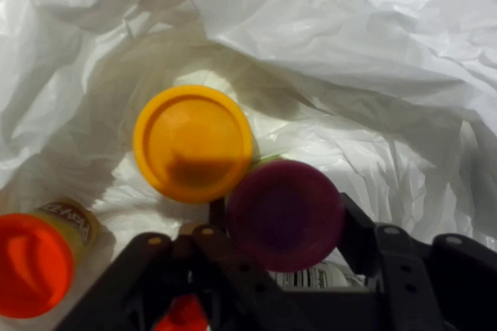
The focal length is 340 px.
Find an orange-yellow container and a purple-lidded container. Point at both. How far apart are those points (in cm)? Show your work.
Orange-yellow container: at (194, 144), depth ≈ 14.5 cm
Purple-lidded container: at (286, 219), depth ≈ 14.8 cm
Gap across the image ≈ 5.1 cm
Depth gap = 14.8 − 14.5 = 0.3 cm
Straight-line distance = √(gap across the image² + depth gap²) = √(5.1² + 0.3²) = 5.1 cm
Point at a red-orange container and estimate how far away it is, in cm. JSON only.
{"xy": [18, 266], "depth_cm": 16.4}
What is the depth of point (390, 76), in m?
0.119
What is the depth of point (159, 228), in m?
0.208
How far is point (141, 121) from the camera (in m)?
0.141
